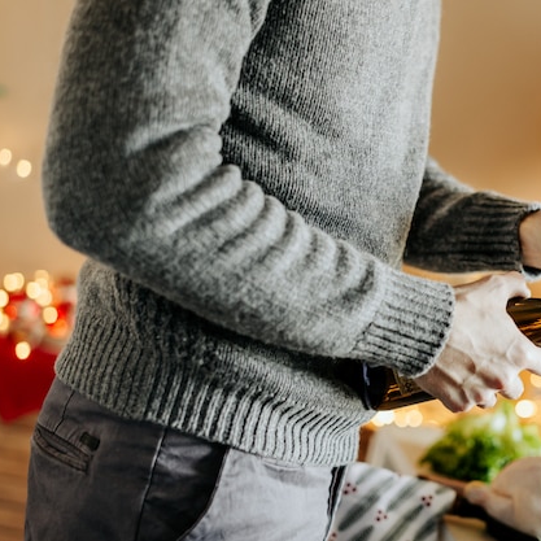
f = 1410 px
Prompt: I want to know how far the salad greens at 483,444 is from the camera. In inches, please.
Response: About 60.9 in.

